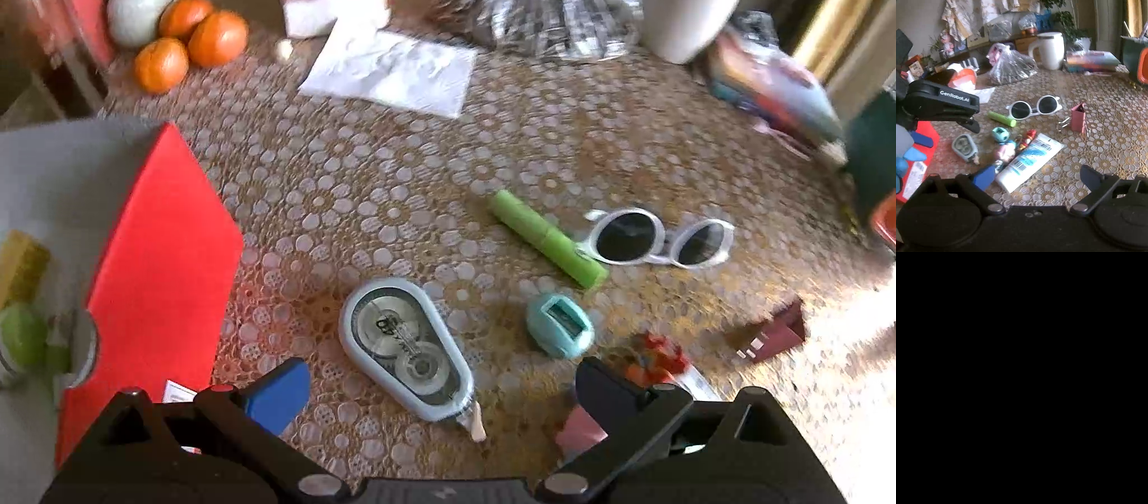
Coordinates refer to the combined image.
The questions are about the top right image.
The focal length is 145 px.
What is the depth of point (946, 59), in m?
1.454
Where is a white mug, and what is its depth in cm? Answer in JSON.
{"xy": [1048, 49], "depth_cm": 43.6}
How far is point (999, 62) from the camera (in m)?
0.444
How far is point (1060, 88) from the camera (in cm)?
39.3
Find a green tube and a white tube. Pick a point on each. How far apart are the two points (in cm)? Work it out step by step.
Green tube: pixel (1001, 118), depth ≈ 31.3 cm
White tube: pixel (1028, 159), depth ≈ 21.6 cm
Gap in the image plane ≈ 9.7 cm
Depth gap = 31.3 - 21.6 = 9.7 cm
Straight-line distance = √(gap in the image plane² + depth gap²) = √(9.7² + 9.7²) = 13.7 cm
